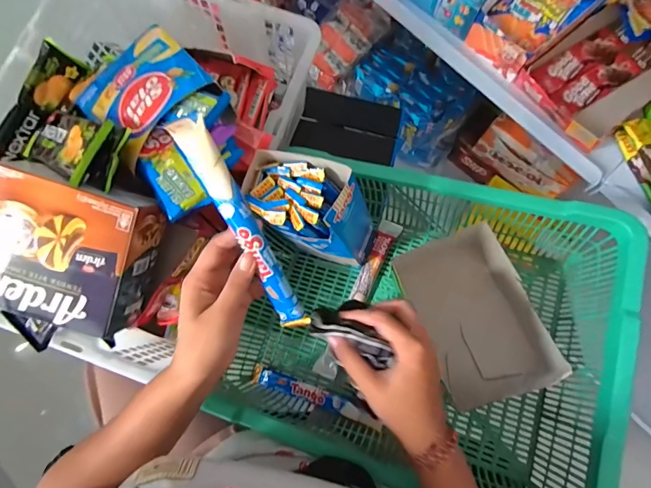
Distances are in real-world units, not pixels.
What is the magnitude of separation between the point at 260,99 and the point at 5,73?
31.9cm

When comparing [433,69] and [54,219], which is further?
[433,69]

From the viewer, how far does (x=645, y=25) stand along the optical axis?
0.53 metres

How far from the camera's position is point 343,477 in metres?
0.39

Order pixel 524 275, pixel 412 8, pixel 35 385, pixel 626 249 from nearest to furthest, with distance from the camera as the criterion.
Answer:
pixel 626 249 → pixel 524 275 → pixel 412 8 → pixel 35 385

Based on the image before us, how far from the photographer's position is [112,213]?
352 mm

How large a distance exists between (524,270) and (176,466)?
1.523ft

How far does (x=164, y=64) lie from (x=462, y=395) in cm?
52.0

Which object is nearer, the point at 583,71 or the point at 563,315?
the point at 563,315

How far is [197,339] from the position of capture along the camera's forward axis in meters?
0.31

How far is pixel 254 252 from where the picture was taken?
0.30 meters

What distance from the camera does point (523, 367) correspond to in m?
0.47

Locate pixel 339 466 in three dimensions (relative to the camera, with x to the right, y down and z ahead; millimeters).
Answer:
(14, 222, 390)

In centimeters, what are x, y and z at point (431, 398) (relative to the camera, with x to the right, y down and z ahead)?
(9.2, 13.4, 34.0)

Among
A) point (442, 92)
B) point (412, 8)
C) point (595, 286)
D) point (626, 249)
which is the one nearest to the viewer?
point (626, 249)

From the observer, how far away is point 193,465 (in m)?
0.29

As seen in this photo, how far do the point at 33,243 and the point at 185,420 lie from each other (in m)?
0.21

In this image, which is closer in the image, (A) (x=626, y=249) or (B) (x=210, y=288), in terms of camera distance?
(B) (x=210, y=288)

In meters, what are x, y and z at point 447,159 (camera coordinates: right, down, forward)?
(0.271, -0.188, 0.874)

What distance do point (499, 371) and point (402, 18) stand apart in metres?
0.54

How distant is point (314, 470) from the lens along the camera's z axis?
389 mm

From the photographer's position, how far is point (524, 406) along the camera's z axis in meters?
0.48

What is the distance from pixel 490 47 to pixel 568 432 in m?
0.49
